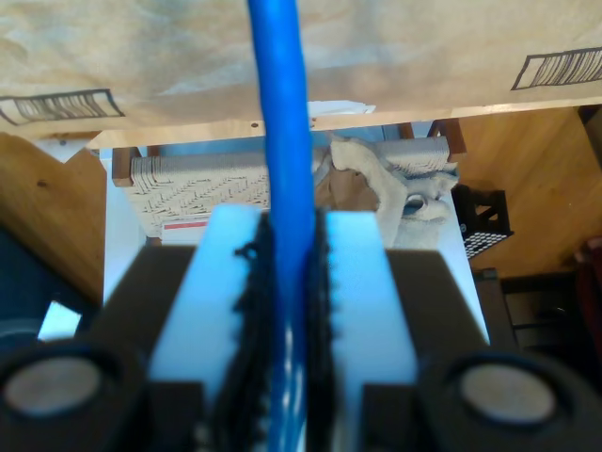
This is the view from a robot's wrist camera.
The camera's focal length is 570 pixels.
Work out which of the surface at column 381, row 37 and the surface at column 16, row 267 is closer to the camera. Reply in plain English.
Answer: That would be the surface at column 381, row 37.
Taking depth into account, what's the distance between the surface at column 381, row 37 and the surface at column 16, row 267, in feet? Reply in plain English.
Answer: About 8.0 feet.
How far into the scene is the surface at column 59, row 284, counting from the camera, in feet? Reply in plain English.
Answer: I'd estimate 9.2 feet.
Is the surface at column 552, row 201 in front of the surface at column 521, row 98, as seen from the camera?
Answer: no
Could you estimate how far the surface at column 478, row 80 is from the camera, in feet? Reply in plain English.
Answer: Somewhere near 1.3 feet.
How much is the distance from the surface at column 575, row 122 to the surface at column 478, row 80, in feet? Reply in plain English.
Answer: I get 6.2 feet.
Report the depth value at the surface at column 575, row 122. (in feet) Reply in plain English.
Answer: Around 6.7 feet.
